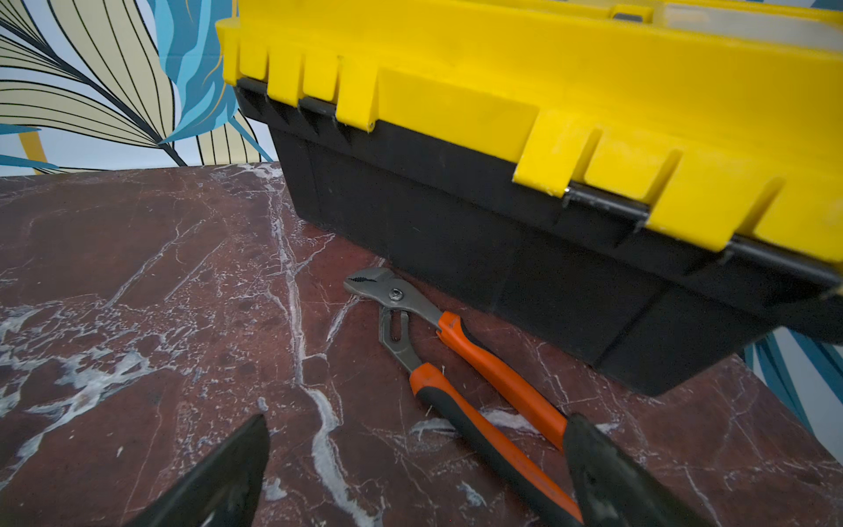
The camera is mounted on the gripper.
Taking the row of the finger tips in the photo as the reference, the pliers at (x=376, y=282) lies above it.
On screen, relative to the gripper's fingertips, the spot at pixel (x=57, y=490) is lower.
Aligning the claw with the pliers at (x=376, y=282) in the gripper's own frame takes 3.3 cm to the left and 3.6 cm down.
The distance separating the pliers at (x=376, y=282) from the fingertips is 15.4 cm.
